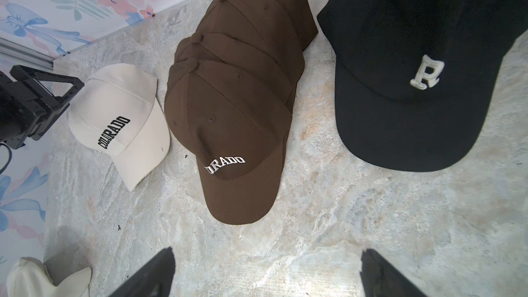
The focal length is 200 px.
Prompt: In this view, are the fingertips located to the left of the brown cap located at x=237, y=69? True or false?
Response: False

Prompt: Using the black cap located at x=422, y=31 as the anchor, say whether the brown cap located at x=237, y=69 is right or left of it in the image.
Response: Left

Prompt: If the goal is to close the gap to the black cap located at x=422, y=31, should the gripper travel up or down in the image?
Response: Up

